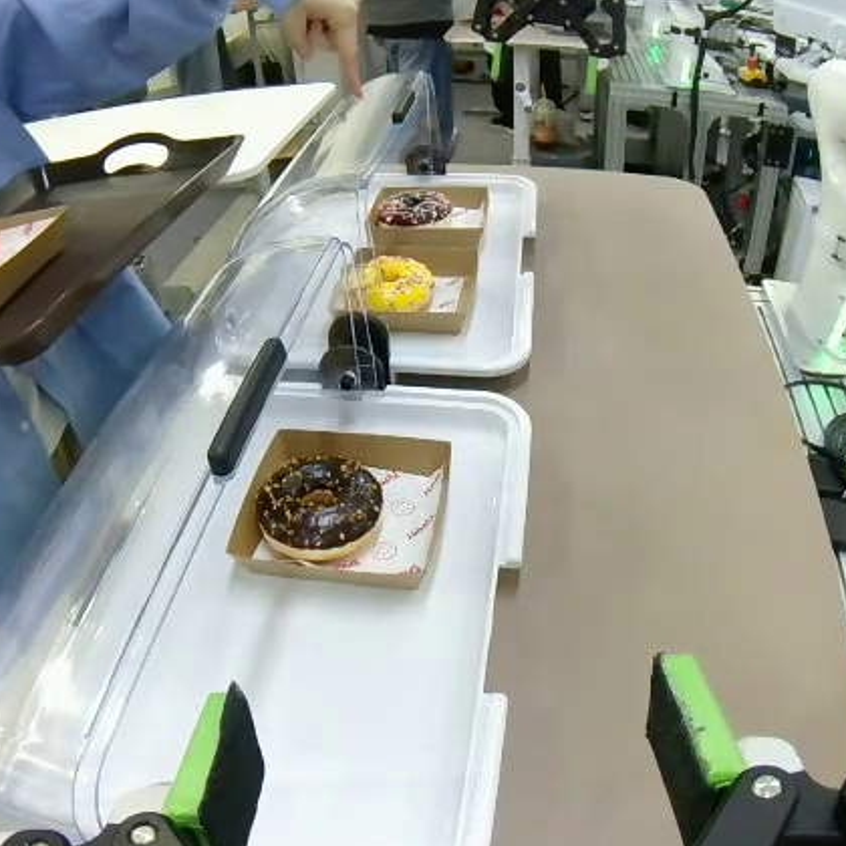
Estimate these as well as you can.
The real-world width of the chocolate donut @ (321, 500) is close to ninety-five millimetres.
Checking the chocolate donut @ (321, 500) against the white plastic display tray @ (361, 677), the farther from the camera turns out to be the chocolate donut.
